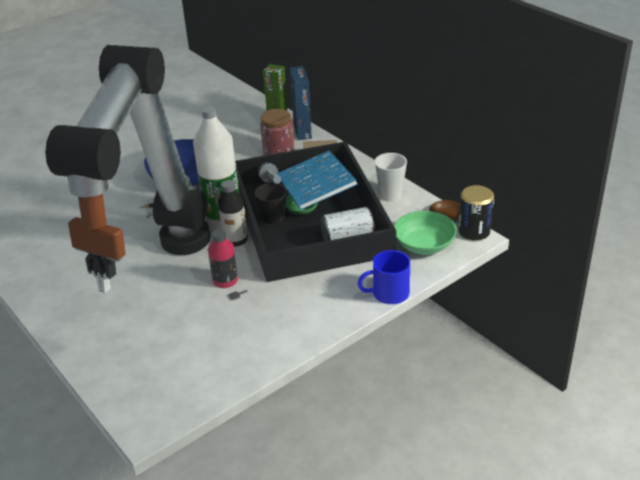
The box seen at (300,103) lies at a distance from the can seen at (475,213) of about 2.1 ft.
The bowl seen at (446,208) lies at a distance from the bottle seen at (214,162) of about 1.9 ft.
The spot at (207,240) lies at a distance from the spot at (264,239) of about 0.4 ft.
The spot at (180,269) lies at a distance from the spot at (30,350) of about 3.7 ft.
The spot at (78,158) lies at a distance from the spot at (272,239) of about 2.1 ft.
The z-distance from the camera to the box seen at (300,103) is 7.6 ft.
In camera coordinates, the bowl seen at (446,208) has a depth of 6.8 ft.
